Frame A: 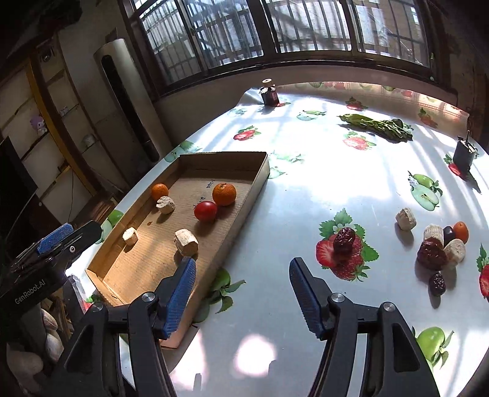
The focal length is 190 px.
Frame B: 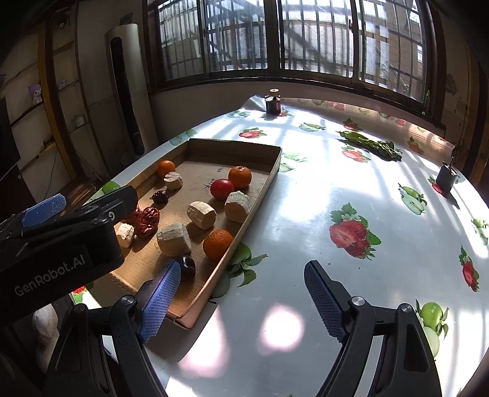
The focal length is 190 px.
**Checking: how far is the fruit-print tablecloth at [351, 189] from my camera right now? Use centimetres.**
The camera depth at the fruit-print tablecloth at [351, 189] is 26.7 cm.

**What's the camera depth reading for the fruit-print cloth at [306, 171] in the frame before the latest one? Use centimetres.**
From where the picture was taken, the fruit-print cloth at [306, 171] in the frame before the latest one is about 28.5 cm away.

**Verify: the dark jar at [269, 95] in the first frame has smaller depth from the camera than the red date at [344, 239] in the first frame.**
Nope

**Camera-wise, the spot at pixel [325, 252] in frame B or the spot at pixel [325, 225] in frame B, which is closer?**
In the depth comparison of the spot at pixel [325, 252] in frame B and the spot at pixel [325, 225] in frame B, the closer one is the spot at pixel [325, 252] in frame B.

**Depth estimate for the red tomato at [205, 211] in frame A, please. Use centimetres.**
From the lens, the red tomato at [205, 211] in frame A is about 24.6 cm away.

